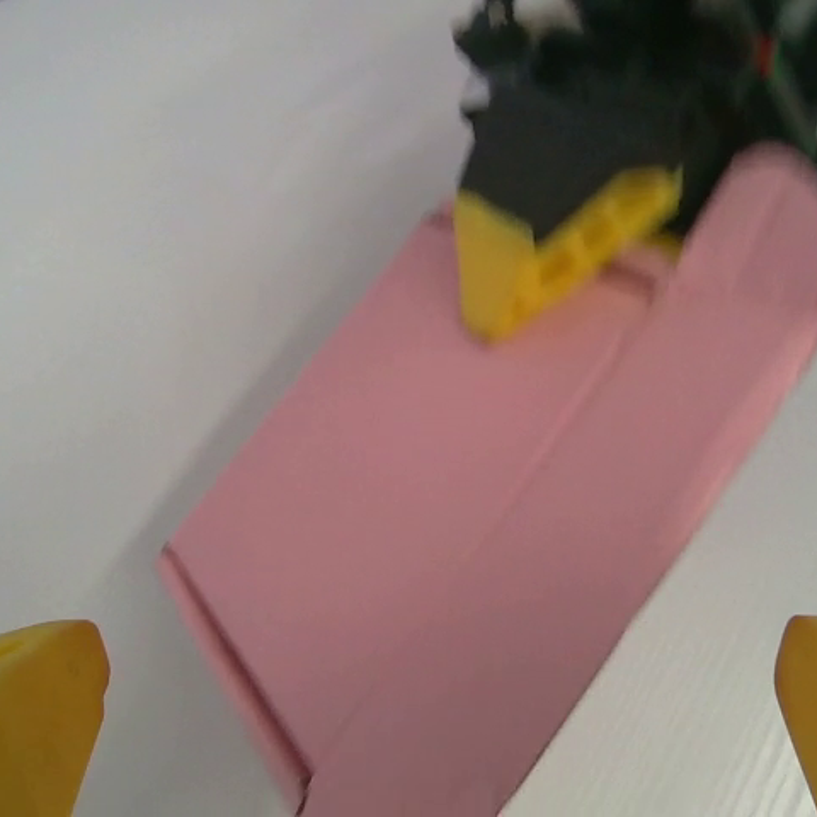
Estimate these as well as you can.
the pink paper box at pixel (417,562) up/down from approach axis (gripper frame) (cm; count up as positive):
-3.5
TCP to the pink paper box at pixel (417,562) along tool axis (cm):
6.3
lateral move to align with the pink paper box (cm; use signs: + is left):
0.2
